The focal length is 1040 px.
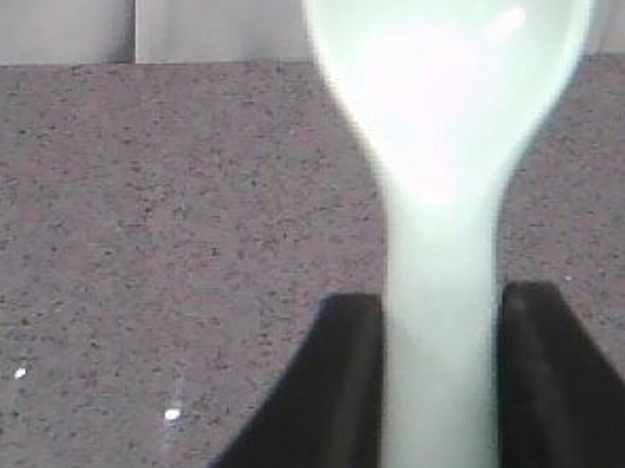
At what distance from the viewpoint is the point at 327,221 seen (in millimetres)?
604

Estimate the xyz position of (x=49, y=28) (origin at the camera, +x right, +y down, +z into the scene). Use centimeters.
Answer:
(-16.1, -12.7, 65.6)

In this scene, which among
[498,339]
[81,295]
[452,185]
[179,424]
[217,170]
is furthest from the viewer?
[217,170]

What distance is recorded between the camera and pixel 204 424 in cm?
51.7

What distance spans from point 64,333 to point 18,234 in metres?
0.071

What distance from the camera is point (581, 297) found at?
58.0 centimetres

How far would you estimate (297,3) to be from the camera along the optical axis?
0.675m

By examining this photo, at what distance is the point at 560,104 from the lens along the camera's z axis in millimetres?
690

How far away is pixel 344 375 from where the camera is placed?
0.318ft

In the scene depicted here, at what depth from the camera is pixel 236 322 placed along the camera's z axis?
21.87 inches

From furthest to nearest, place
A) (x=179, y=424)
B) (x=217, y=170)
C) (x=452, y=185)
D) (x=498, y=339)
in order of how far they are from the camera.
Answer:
(x=217, y=170), (x=179, y=424), (x=452, y=185), (x=498, y=339)

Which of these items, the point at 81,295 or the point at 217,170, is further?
the point at 217,170

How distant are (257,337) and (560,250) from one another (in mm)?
183

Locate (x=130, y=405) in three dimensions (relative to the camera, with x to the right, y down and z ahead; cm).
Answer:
(-8.4, 7.9, 52.2)

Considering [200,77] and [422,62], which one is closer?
[422,62]

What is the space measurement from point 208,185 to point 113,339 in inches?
4.47

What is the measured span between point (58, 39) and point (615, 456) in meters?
0.623

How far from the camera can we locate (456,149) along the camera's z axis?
0.432 ft

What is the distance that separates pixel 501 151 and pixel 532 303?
0.027m

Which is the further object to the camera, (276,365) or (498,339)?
(276,365)

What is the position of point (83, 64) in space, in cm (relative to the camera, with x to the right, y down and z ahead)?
(-14.4, -10.8, 67.6)

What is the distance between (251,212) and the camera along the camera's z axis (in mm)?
605

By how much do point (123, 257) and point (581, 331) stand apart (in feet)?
1.606
